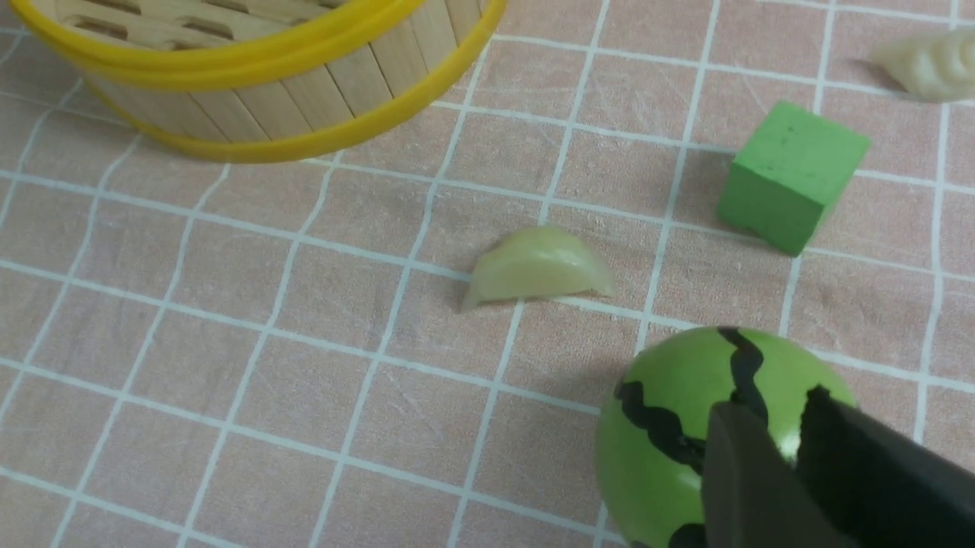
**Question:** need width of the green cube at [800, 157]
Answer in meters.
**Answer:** 0.036 metres

